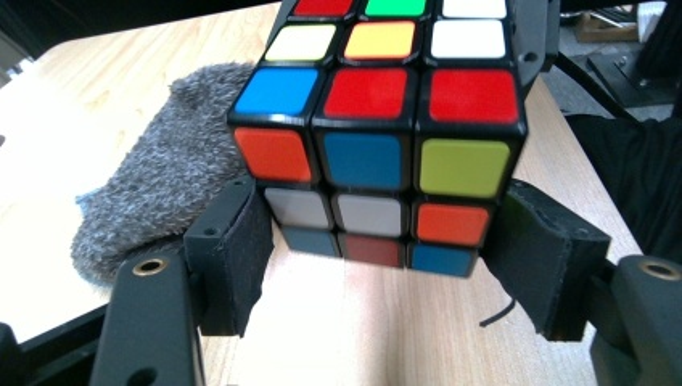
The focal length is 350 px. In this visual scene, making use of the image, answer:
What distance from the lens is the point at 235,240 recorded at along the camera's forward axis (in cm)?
7.5

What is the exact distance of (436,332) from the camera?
15.3 cm

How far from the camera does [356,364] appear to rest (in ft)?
0.494

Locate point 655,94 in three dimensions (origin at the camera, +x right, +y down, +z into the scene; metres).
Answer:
(0.927, -0.292, 1.021)

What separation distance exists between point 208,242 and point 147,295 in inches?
0.56

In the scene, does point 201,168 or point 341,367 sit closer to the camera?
point 341,367

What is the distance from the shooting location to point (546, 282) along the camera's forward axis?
2.92 inches

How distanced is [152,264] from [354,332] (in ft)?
0.366

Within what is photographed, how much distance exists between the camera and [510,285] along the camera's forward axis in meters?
0.088

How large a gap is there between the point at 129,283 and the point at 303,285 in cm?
12.2

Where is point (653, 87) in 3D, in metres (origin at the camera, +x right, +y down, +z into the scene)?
(0.936, -0.316, 1.037)

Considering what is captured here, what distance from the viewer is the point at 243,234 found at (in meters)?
0.079

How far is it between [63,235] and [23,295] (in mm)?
43

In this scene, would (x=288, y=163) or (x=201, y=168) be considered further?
(x=201, y=168)

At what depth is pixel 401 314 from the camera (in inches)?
6.34

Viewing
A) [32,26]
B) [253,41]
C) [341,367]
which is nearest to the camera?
[341,367]

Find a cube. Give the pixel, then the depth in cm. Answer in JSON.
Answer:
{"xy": [378, 151], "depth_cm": 6.8}

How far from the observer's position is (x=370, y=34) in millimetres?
79
